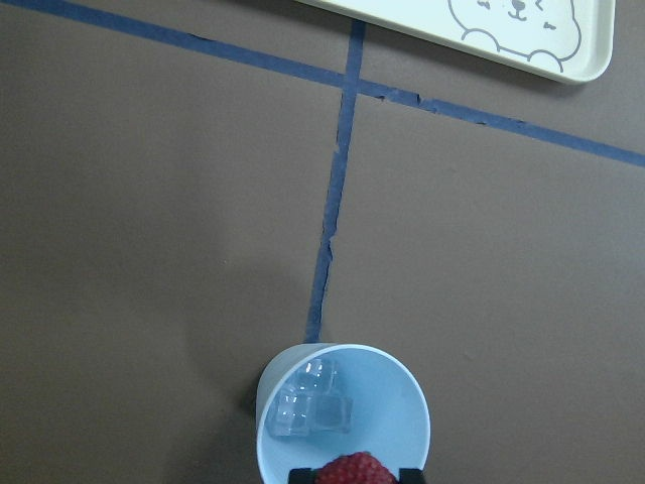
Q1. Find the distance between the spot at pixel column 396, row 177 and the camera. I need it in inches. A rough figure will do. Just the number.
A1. 12

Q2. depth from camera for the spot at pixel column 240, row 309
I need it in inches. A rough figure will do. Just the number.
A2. 11

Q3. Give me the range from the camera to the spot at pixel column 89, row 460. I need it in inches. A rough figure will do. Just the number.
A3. 10

